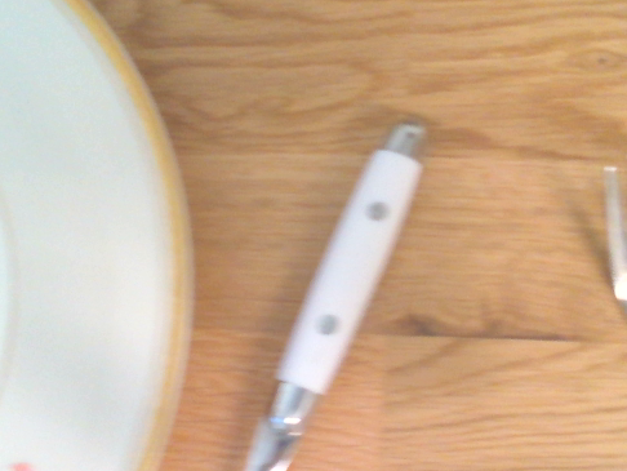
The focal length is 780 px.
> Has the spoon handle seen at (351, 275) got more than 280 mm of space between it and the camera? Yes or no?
no
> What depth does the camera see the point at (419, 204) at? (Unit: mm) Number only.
210
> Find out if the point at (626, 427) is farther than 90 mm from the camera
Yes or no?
yes
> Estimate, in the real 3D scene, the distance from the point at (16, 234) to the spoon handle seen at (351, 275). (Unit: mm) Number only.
86
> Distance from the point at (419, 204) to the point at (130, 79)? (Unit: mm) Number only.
82
